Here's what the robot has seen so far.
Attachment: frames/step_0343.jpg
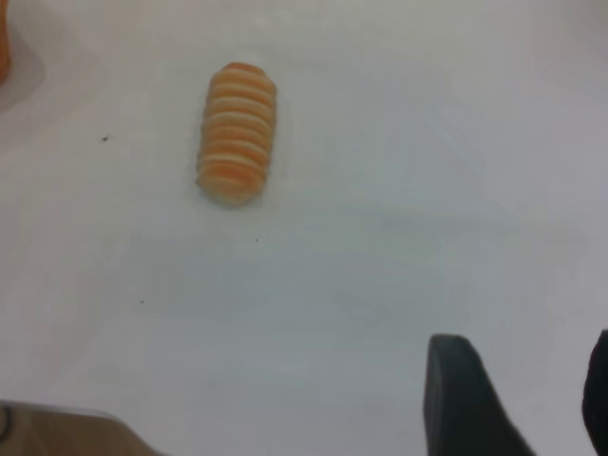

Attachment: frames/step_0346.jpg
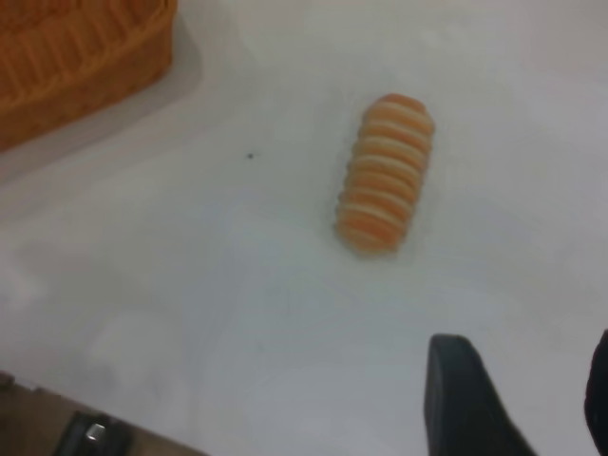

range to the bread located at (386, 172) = 46.2 cm
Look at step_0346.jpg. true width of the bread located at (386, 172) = 6.3 cm
